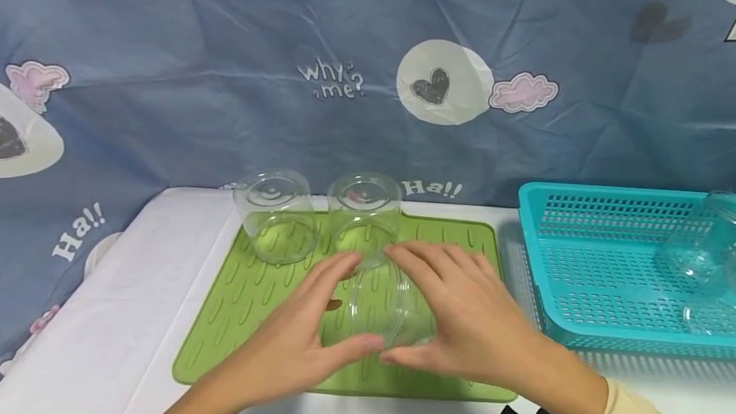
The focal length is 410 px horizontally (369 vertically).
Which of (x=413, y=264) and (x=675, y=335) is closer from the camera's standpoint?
(x=413, y=264)

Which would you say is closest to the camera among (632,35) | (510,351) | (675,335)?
(510,351)

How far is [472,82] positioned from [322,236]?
326 mm

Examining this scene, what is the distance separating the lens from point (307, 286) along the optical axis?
34.0cm

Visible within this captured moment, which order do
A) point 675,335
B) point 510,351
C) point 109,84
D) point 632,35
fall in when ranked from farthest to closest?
point 109,84 → point 675,335 → point 632,35 → point 510,351

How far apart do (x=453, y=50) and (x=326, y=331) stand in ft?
1.333

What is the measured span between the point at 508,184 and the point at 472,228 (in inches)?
3.86

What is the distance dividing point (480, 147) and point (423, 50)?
17.5 centimetres

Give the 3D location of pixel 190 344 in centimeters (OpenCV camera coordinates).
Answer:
(-21.1, 18.2, 50.2)

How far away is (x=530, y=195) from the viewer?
0.552 meters

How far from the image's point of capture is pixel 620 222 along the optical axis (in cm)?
58.7

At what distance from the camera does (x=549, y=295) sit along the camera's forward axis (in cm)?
53.9

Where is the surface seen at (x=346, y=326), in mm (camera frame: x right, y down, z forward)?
(-26, 165, 509)

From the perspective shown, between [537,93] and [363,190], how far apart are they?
264mm

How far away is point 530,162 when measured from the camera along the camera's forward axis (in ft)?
1.956

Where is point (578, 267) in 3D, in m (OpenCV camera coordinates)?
(0.312, 0.100, 0.582)

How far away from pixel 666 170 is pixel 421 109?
1.279ft

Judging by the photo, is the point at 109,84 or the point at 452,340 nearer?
the point at 452,340

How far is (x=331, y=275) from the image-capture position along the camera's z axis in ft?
1.131

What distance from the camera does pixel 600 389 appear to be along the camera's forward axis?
11.49 inches

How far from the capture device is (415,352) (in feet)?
1.065

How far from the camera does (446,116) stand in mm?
544

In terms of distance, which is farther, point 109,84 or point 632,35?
point 109,84
